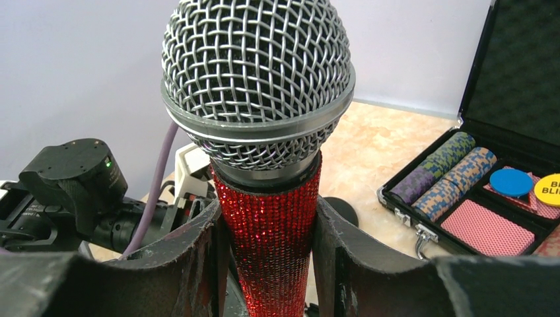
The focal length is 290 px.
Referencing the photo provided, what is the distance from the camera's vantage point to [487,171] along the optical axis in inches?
17.35

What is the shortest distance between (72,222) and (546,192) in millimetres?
576

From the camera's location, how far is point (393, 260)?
69 mm

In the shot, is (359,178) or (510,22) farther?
(359,178)

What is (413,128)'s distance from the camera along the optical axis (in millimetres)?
603

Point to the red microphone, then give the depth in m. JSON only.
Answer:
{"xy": [257, 85], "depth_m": 0.063}

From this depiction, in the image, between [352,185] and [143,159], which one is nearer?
[352,185]

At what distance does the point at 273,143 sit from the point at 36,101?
765 millimetres

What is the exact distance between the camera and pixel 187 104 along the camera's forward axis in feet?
0.22

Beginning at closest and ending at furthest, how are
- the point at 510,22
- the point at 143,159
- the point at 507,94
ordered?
the point at 510,22
the point at 507,94
the point at 143,159

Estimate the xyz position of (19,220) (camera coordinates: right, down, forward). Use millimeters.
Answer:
(-249, 57, 270)

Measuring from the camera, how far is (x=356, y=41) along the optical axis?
2.150ft

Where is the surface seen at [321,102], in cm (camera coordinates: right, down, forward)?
(1.0, -1.4, 6.9)

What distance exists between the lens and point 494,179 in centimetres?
43.3

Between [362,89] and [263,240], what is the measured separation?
712 mm

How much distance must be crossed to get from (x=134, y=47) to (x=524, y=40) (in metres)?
0.78

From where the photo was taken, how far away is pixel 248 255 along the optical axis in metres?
0.11

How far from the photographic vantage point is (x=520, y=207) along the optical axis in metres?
0.40
